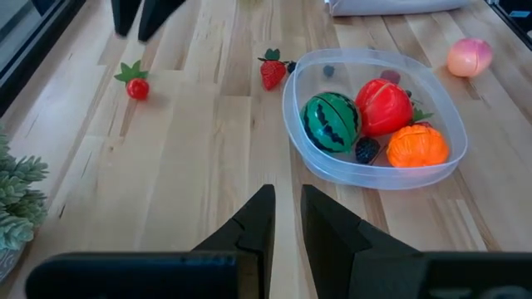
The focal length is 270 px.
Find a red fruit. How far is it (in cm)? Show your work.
Pixel: (137, 87)
Endpoints: (137, 78), (137, 99)
Size in pixels = 99 - 78 = 21 px
Real size ~ 2.4 cm
Distance = focal length * real size / size in pixels = 270 * 2.4 / 21 = 30.9 cm
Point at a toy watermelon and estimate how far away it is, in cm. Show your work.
Pixel: (329, 113)
Endpoints: (330, 92), (330, 152)
Size in pixels = 152 - 92 = 60 px
Real size ~ 5.6 cm
Distance = focal length * real size / size in pixels = 270 * 5.6 / 60 = 25.2 cm
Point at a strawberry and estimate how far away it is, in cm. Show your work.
Pixel: (272, 67)
Endpoints: (269, 49), (276, 85)
Size in pixels = sqrt((276 - 269)**2 + (85 - 49)**2) = 37 px
Real size ~ 4.6 cm
Distance = focal length * real size / size in pixels = 270 * 4.6 / 37 = 33.6 cm
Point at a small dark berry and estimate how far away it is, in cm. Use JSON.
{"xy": [368, 146], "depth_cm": 26.6}
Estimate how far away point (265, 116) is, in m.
0.32
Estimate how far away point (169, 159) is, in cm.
27.6
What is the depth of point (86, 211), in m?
0.24
